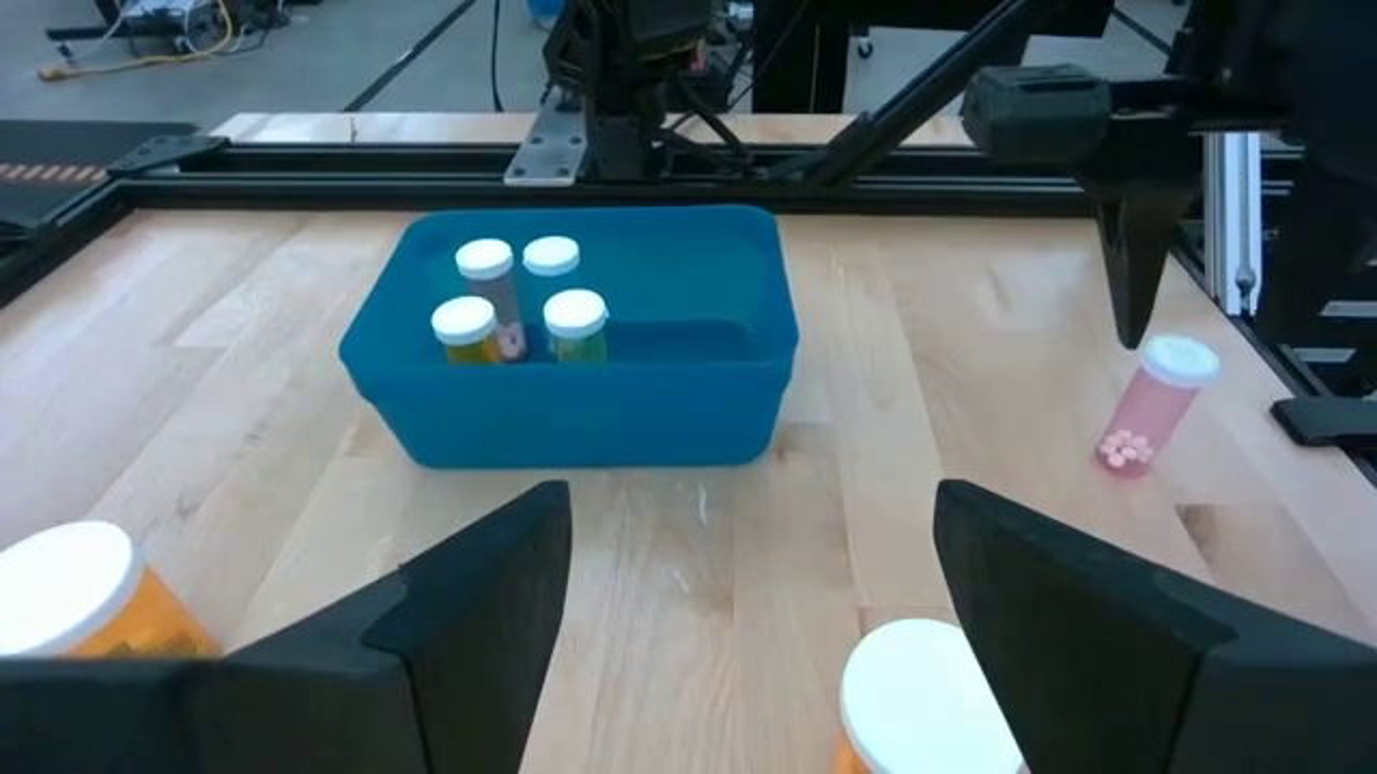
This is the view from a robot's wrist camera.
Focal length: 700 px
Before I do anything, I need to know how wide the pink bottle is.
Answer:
24 millimeters
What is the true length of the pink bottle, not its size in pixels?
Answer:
65 millimeters
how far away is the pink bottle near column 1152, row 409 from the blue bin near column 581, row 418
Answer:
236 millimeters
